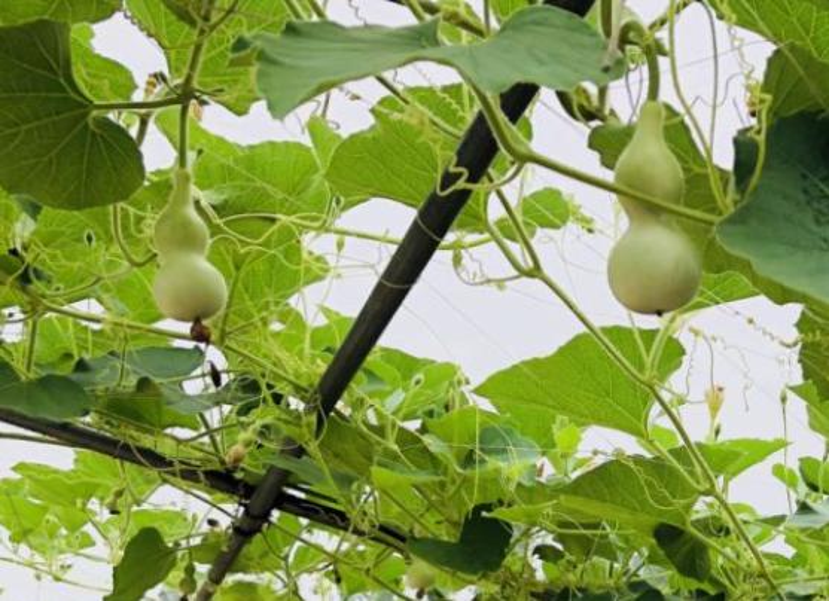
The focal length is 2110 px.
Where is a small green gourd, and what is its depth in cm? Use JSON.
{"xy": [652, 231], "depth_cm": 120.9}
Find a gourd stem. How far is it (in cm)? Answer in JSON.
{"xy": [649, 54], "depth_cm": 123.6}
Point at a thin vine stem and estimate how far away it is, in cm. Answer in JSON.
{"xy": [573, 173], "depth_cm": 125.3}
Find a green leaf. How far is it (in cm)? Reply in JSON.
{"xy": [395, 48], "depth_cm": 113.0}
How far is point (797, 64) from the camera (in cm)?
133.1
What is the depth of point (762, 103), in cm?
135.1
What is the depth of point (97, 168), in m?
1.515
